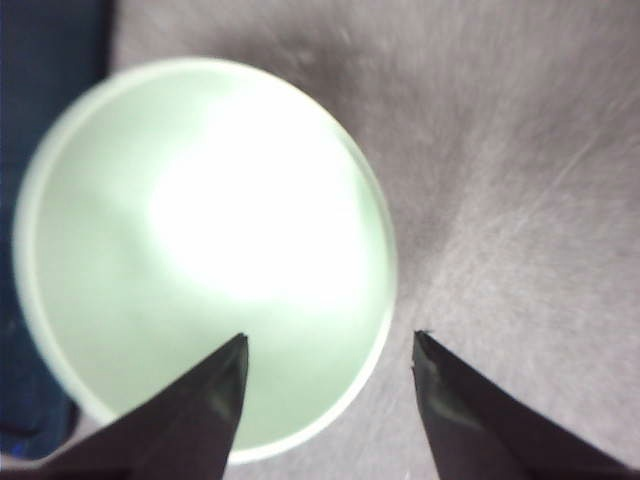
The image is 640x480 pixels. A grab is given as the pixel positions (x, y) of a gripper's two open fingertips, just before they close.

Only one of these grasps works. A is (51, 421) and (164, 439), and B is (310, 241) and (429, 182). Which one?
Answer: B

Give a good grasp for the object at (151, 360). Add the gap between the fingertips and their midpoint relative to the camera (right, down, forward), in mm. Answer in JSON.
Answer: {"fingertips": [[242, 240], [279, 27]], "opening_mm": 81, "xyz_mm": [-26, -39, 174]}

